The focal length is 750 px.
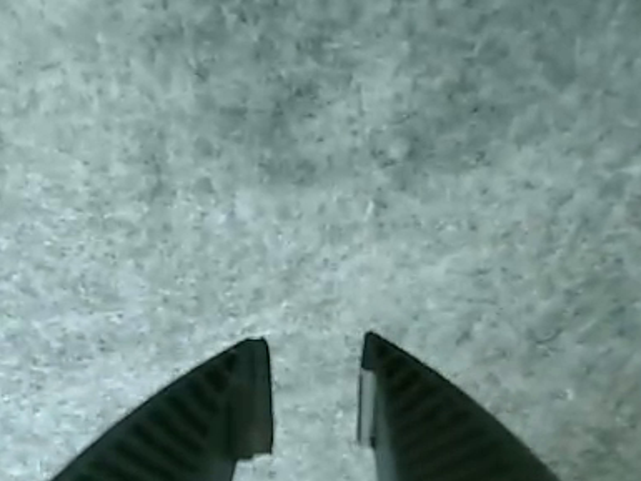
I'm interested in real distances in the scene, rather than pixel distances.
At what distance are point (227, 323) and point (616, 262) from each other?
0.277 feet

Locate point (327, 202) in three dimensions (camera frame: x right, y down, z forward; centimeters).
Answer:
(0.1, -0.7, 14.3)

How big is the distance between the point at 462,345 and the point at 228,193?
0.223 ft

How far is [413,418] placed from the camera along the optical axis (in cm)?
10.4

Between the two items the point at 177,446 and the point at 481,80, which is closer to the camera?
the point at 177,446

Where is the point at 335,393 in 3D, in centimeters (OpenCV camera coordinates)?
(0.4, 3.6, 17.7)

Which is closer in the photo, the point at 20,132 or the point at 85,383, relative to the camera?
the point at 20,132

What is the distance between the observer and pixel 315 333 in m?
0.17

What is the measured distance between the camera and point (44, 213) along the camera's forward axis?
0.14 metres

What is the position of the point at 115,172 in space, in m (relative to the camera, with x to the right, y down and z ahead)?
(-0.037, -0.012, 0.135)

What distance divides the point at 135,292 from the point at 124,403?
0.113 feet

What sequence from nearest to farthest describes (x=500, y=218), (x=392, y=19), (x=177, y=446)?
(x=177, y=446), (x=392, y=19), (x=500, y=218)

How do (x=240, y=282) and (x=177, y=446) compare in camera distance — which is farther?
(x=240, y=282)

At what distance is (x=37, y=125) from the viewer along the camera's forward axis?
127 millimetres

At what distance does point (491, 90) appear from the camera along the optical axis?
0.13m

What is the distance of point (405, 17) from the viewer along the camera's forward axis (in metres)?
0.12

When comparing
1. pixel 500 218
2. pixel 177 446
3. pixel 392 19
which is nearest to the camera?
pixel 177 446

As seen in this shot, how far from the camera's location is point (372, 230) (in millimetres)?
149

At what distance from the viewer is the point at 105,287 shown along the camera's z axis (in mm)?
150

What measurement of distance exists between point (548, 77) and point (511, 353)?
7.0 centimetres

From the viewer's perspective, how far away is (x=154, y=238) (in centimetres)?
14.4

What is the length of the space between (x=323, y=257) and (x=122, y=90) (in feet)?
0.17
